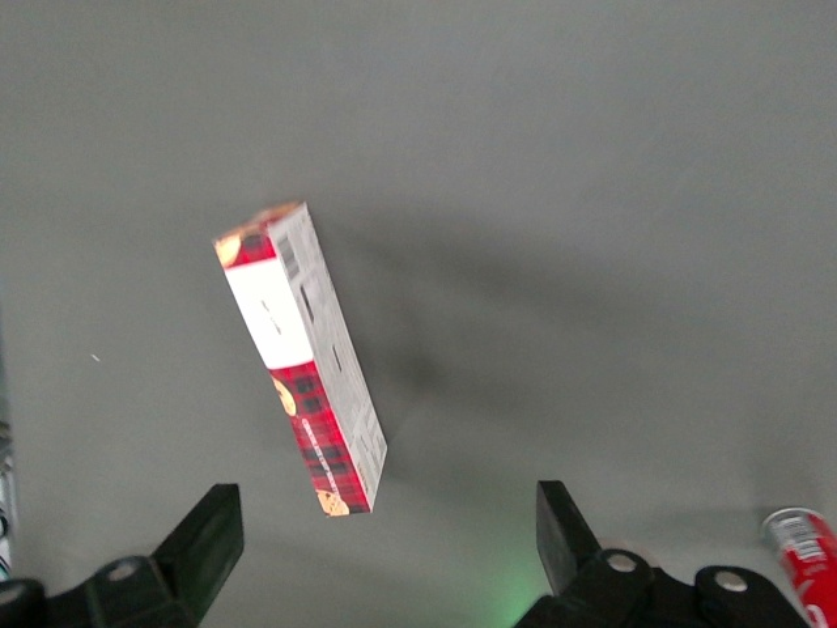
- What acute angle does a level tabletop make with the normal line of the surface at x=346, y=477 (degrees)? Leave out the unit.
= 88
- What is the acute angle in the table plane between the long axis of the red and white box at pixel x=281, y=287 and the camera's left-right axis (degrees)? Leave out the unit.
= 75
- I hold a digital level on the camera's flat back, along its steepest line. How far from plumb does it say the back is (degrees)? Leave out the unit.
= 65
